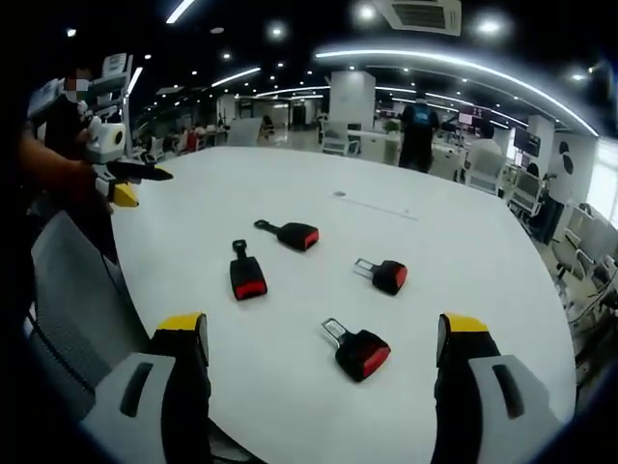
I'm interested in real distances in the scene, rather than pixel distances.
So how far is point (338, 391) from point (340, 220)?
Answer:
0.382 m.
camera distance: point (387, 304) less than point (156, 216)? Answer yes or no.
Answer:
Yes.
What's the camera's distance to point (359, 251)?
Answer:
0.387 m.
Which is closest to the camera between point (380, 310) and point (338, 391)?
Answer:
Point (338, 391).
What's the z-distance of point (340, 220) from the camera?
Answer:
0.494 m.
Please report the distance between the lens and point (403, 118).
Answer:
2.492 m.
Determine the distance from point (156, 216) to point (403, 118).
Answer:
3.094 m.
